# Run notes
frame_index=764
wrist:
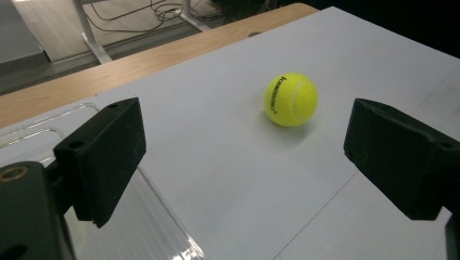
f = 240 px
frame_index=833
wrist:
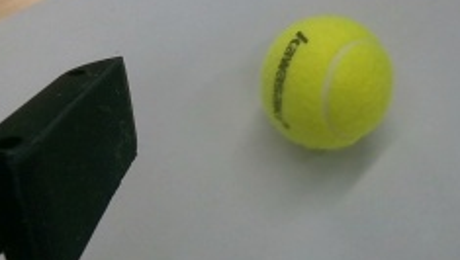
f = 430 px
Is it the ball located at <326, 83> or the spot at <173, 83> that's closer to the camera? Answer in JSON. {"estimate": "ball located at <326, 83>"}
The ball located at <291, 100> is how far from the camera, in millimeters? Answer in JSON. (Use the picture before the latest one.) {"estimate_mm": 265}
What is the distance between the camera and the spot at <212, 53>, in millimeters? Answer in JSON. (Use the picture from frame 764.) {"estimate_mm": 414}
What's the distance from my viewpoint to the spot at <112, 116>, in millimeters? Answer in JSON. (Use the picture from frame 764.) {"estimate_mm": 78}
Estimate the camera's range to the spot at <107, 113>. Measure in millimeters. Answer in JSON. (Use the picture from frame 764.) {"estimate_mm": 81}
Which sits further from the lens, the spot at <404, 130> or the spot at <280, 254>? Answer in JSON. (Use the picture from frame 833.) {"estimate": "spot at <404, 130>"}
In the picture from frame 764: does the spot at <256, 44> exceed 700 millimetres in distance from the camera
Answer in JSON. {"estimate": false}
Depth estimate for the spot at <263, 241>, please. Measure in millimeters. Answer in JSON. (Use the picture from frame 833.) {"estimate_mm": 202}
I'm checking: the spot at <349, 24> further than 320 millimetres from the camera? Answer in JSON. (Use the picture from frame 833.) {"estimate": false}
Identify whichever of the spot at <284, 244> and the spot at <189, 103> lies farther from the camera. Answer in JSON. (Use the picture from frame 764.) {"estimate": "spot at <189, 103>"}
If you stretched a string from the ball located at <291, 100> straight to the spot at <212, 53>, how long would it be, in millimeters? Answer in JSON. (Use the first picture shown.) {"estimate_mm": 206}
